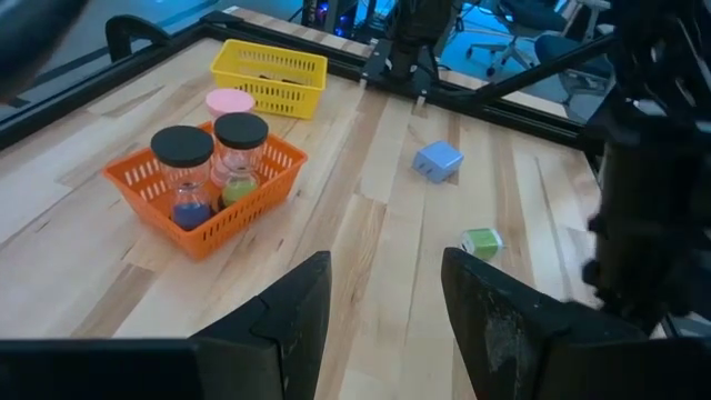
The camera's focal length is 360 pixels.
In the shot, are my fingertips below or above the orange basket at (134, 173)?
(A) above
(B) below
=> (B)
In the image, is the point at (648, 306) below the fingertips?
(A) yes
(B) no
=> (A)
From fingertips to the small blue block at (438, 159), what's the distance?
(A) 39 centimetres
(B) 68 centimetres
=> (A)
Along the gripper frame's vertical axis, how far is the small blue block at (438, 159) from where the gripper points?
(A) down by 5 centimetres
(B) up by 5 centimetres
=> (A)
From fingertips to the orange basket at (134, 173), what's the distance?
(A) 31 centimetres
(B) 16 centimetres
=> (A)
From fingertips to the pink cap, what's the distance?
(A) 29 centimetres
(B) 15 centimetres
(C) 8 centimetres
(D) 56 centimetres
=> (A)
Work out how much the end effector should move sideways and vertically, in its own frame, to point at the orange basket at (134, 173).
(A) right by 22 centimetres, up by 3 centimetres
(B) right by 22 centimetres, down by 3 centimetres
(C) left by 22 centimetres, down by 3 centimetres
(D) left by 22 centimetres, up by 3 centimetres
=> (C)
